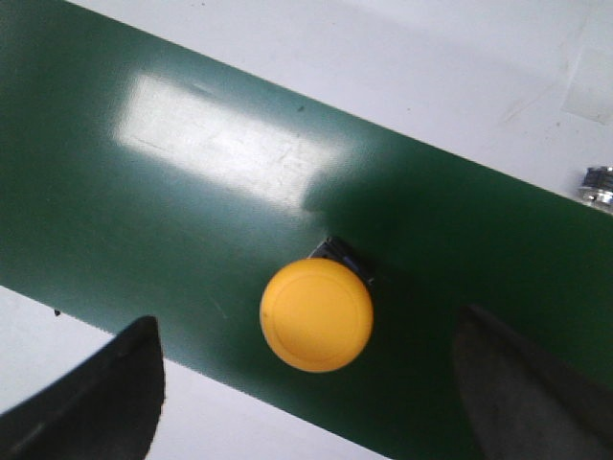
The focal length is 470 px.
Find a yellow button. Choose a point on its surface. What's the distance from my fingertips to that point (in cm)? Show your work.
Where the fingertips would meet: at (315, 348), depth ≈ 11.7 cm
Yellow button: at (316, 309), depth ≈ 14.0 cm
Ahead = object depth - fingertip depth = 14.0 - 11.7 = 2.3 cm
Right of the fingertips ≈ 0.1 cm
Down from the fingertips ≈ -0.5 cm
Total distance = sqrt(ahead^2 + right^2 + down^2) = sqrt(2.3^2 + 0.1^2 + (-0.5)^2) = 2.4 cm
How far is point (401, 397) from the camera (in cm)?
23.1
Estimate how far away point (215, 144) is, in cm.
23.5
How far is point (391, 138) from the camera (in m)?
0.226
